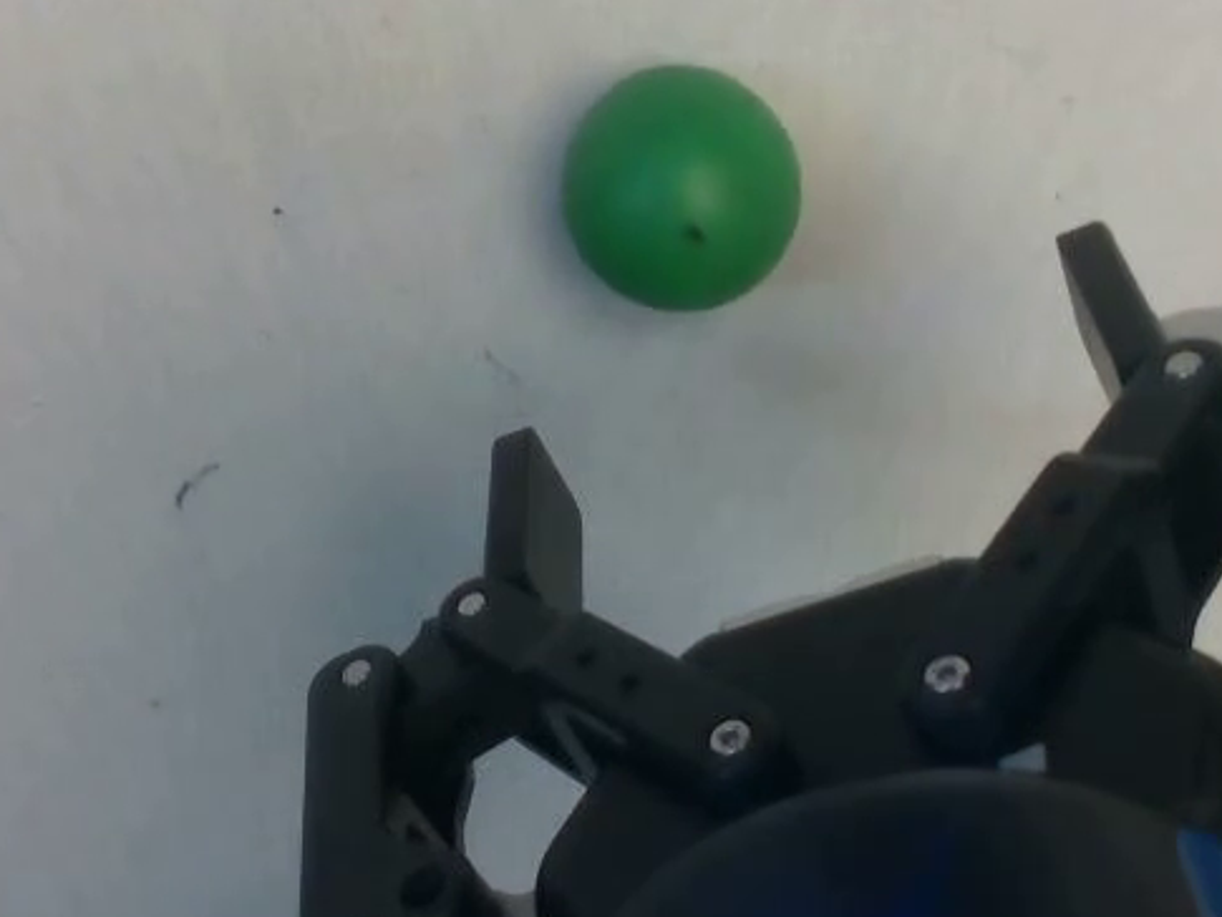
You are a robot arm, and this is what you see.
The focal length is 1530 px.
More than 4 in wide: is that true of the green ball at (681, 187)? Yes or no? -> No
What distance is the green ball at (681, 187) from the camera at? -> Approx. 26.8 cm
